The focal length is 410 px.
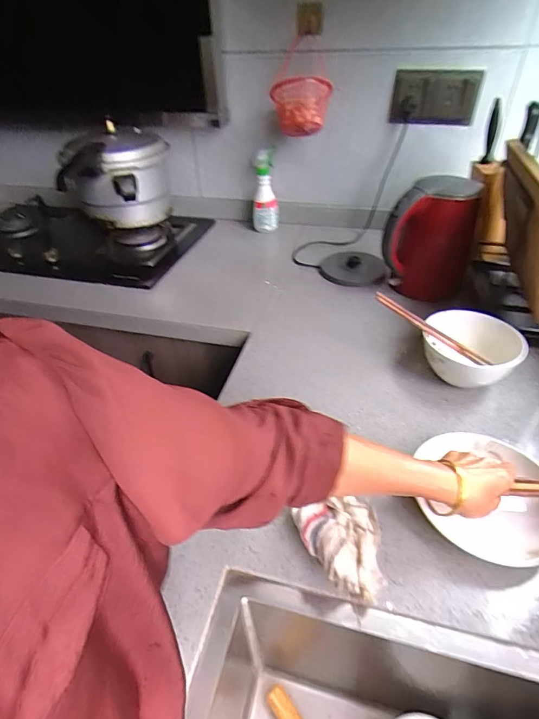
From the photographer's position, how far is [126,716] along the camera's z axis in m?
0.235

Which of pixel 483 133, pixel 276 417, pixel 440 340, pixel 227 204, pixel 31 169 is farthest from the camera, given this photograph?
pixel 31 169

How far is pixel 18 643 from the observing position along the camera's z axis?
0.170 m

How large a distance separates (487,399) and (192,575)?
1.714 ft

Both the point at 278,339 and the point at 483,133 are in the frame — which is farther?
the point at 483,133

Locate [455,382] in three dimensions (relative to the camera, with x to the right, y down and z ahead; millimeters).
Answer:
(308, 38, 670)

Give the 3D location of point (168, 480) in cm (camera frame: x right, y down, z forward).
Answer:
(-6.2, 7.5, 25.1)

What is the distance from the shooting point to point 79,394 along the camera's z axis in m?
0.194

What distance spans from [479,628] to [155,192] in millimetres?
1063

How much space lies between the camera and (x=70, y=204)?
1.397 meters

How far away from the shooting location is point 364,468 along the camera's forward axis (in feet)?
1.316

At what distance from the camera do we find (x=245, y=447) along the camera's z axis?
1.030 feet

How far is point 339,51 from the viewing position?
3.437 ft

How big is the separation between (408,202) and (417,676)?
779mm

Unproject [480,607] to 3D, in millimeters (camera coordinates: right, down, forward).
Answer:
(223, 262, 429)

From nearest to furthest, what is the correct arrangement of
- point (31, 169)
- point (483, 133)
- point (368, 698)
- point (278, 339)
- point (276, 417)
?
1. point (276, 417)
2. point (368, 698)
3. point (278, 339)
4. point (483, 133)
5. point (31, 169)

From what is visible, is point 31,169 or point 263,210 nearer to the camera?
point 263,210

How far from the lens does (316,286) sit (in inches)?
39.31

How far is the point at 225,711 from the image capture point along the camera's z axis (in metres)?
0.543

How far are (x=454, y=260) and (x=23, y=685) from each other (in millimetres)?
1066

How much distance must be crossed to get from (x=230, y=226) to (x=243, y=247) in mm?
119

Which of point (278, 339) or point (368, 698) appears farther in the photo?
point (278, 339)

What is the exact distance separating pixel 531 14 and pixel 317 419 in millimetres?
1057
